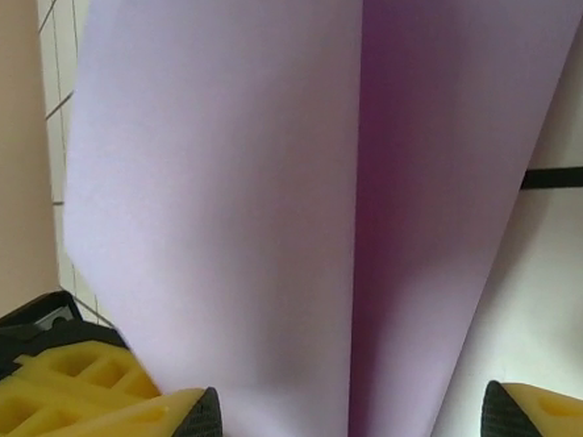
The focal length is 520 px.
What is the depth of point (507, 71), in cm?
10.6
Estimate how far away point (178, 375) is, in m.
0.105
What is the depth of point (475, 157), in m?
0.114
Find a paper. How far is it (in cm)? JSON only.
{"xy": [213, 149], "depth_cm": 9.0}
